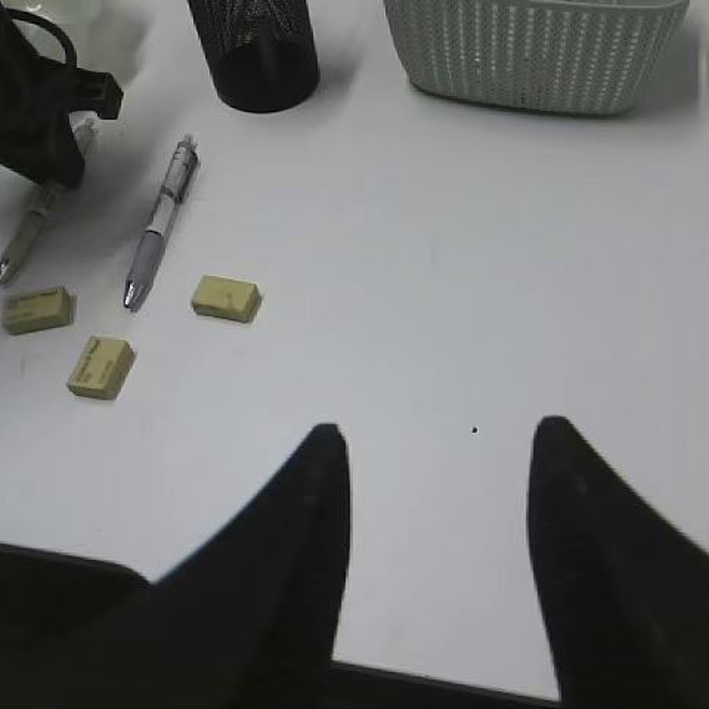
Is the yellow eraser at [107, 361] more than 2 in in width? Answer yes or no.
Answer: No.
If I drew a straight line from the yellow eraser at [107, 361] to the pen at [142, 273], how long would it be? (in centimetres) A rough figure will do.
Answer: 6 cm.
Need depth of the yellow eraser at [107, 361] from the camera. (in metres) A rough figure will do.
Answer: 0.38 m.
